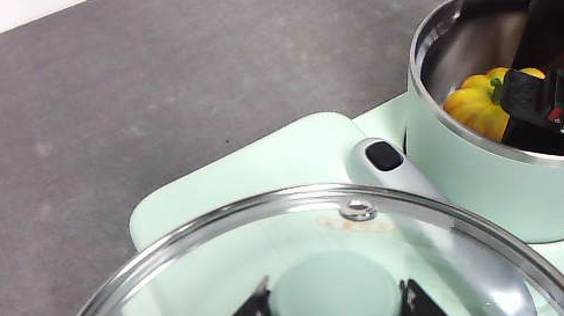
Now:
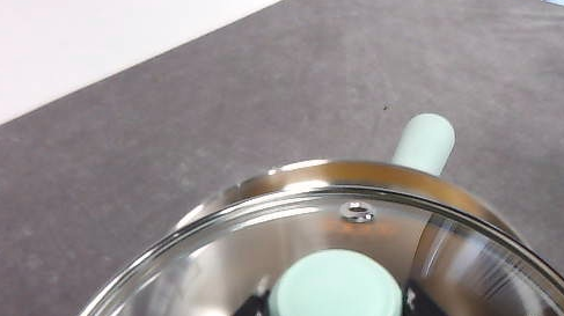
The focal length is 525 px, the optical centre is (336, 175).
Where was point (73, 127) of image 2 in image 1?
out of view
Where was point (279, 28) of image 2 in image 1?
out of view
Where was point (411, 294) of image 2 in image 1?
on the gripper
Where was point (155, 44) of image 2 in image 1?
out of view
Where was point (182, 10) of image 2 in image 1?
out of view
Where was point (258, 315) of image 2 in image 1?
on the gripper
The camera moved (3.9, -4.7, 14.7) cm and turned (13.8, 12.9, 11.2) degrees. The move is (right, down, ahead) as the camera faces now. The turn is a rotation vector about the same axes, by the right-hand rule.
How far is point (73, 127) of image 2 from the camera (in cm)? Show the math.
Same point in image 1: out of view, so can't triangulate
Depth ~ 52.8 cm
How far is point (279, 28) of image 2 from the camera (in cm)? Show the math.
Same point in image 1: out of view, so can't triangulate
Depth ~ 70.6 cm
